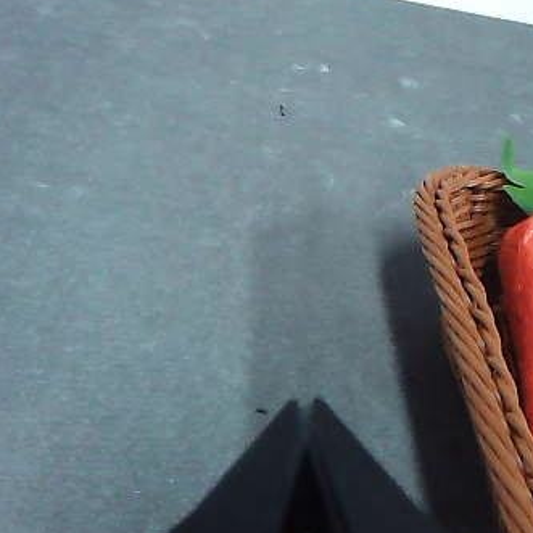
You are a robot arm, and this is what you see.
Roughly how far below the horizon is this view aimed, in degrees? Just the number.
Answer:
38
